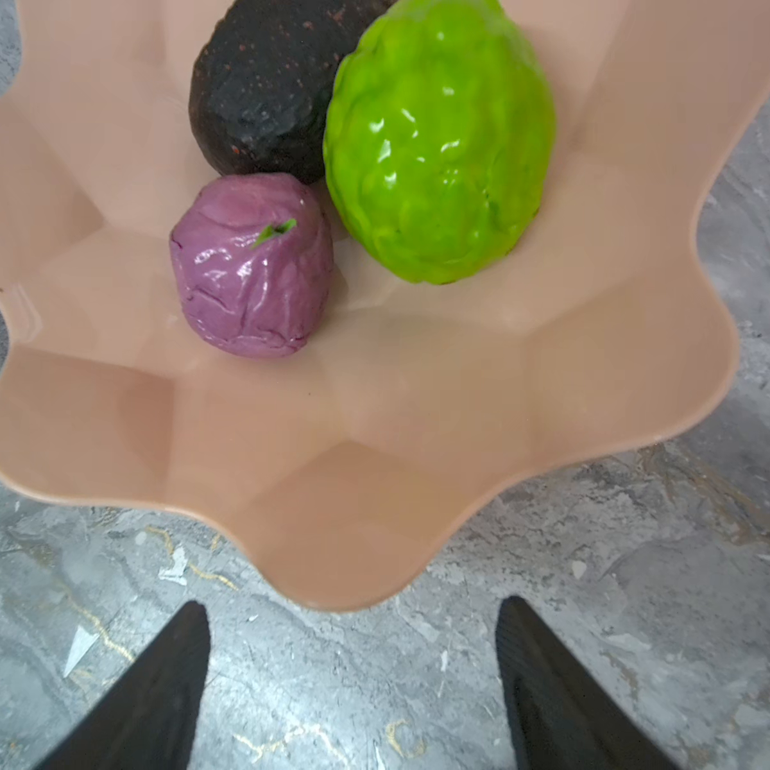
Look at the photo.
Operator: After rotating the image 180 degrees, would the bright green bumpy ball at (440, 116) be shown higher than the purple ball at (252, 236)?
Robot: No
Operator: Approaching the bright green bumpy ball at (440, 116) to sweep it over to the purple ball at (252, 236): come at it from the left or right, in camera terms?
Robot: Right
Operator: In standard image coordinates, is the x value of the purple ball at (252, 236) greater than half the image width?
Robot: No
